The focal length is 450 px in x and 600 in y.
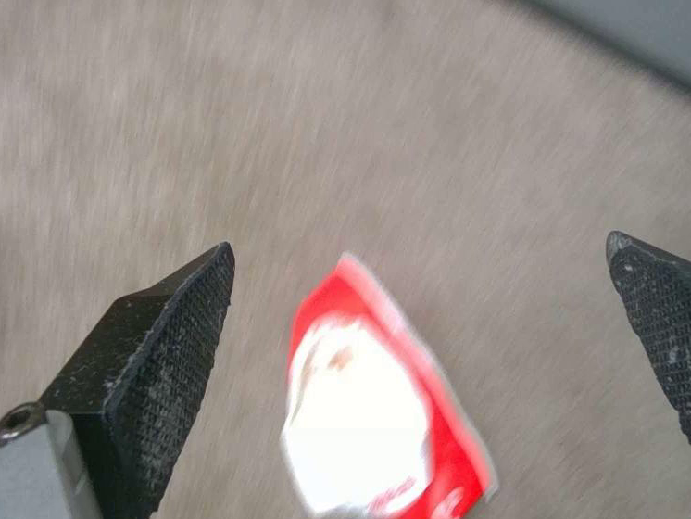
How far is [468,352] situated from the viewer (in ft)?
1.178

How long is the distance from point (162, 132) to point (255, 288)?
0.150 m

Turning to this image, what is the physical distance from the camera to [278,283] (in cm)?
36.5

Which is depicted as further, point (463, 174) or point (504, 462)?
point (463, 174)

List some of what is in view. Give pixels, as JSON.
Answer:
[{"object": "red-and-white packet", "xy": [373, 406]}]

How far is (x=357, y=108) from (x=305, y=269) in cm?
16.3

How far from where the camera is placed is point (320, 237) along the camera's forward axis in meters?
0.389

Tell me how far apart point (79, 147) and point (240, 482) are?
25.6 cm

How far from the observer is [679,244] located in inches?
17.55

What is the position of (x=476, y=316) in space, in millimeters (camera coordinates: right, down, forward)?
(111, 36, 375)

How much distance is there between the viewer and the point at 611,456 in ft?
1.098

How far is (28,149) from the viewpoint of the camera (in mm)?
387

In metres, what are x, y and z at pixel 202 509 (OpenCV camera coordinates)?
(-0.088, 0.116, 0.289)

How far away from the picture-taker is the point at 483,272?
39.7 centimetres

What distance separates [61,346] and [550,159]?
46.3cm

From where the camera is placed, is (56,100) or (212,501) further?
(56,100)

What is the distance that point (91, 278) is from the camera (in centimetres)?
34.5
